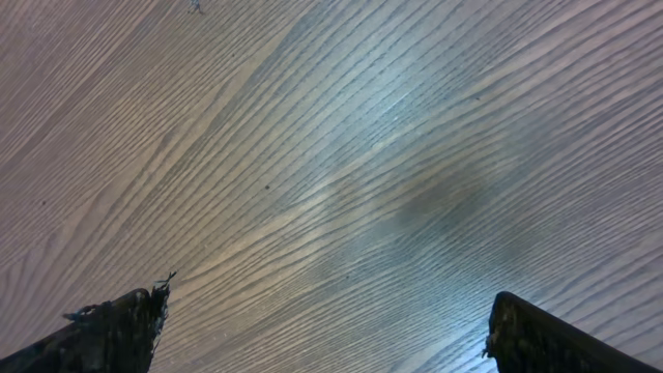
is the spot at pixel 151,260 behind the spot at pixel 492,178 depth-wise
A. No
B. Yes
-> B
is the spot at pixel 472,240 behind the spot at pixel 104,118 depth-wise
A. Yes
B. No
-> B
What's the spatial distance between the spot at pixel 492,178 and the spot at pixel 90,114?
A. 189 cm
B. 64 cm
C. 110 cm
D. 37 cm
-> D
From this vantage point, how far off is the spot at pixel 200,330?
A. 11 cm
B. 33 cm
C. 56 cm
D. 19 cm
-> B
